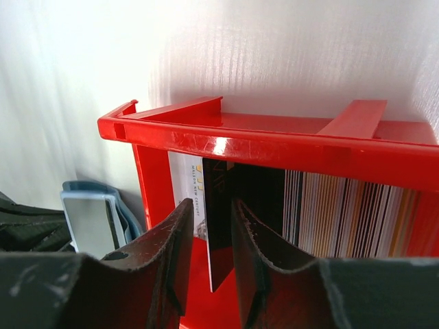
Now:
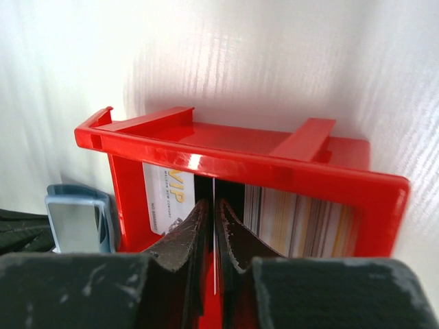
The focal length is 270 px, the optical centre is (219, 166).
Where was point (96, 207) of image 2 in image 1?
[107, 201]
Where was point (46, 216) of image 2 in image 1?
[63, 211]
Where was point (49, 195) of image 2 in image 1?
[64, 191]
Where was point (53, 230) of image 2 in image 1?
[69, 224]
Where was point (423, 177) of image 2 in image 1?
hidden
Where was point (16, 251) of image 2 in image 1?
[37, 242]
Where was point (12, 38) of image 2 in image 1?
[32, 45]
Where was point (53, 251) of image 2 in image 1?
[71, 244]
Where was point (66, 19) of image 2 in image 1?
[76, 26]
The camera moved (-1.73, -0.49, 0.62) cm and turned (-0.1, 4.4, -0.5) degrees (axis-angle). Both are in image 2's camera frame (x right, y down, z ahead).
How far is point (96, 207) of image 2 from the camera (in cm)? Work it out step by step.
Same point in image 1: (107, 201)
Lens distortion: small
Without the rotation = (107, 201) rotated by (0.1, -4.4, 0.5) degrees = (82, 201)
Shift in x = 82 - 96 = -14 px
Pixels from centre = 82 - 219 = -137 px
Depth = (focal length × move right - pixels from centre × move ahead) / shift = (270 × (-1.73) - (-137) × 0.62) / (-14) = (-467.1 - (-84.94)) / (-14) = -382.16 / (-14) = 27.3 cm
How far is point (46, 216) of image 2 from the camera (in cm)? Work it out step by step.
Same point in image 1: (63, 211)
Lens distortion: small
Without the rotation = (63, 211) rotated by (0.1, -4.4, 0.5) degrees = (34, 211)
Shift in x = 34 - 46 = -12 px
Pixels from centre = 34 - 219 = -185 px
Depth = (focal length × move right - pixels from centre × move ahead) / shift = (270 × (-1.73) - (-185) × 0.62) / (-12) = (-467.1 - (-114.7)) / (-12) = -352.4 / (-12) = 29.4 cm
